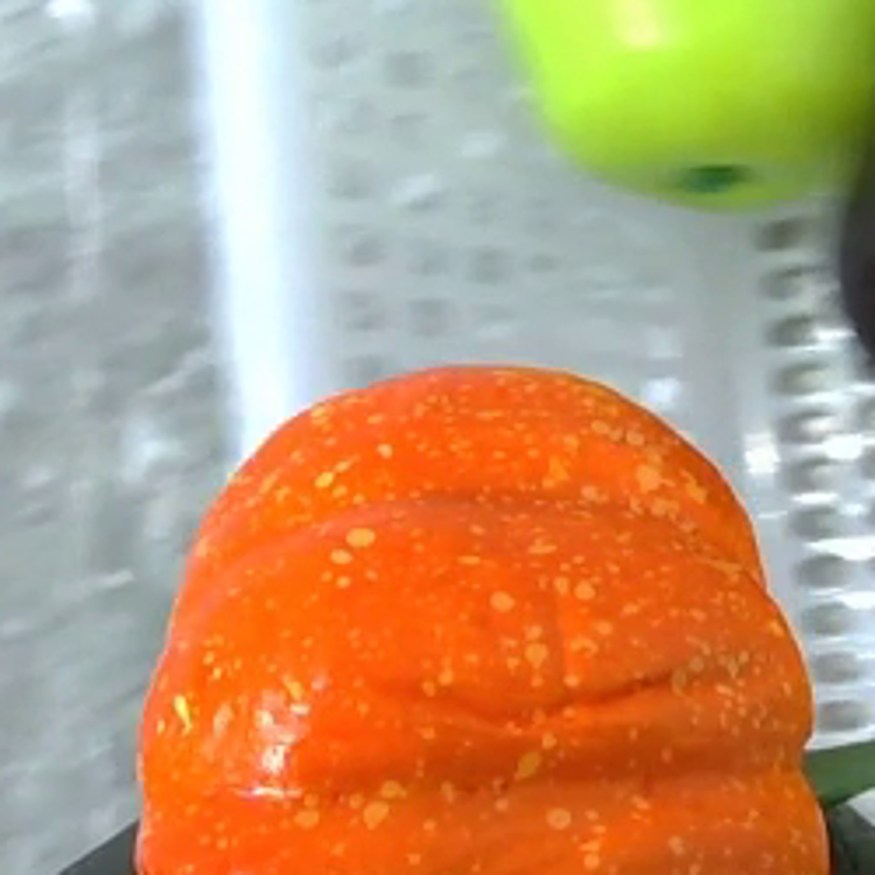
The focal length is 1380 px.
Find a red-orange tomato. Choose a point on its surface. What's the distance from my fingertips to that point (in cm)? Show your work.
Where the fingertips would meet: at (513, 804), depth ≈ 14.9 cm
Red-orange tomato: at (484, 817), depth ≈ 9.4 cm
Forward = object depth − fingertip depth = 9.4 − 14.9 = -5.5 cm
Right of the fingertips ≈ 0.0 cm
Down from the fingertips ≈ -0.6 cm
Distance = √(forward² + right² + down²) = √((-5.5)² + 0.0² + (-0.6)²) = 5.5 cm
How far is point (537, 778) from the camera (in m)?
0.096
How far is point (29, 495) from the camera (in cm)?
39.6
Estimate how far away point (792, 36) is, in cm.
19.1
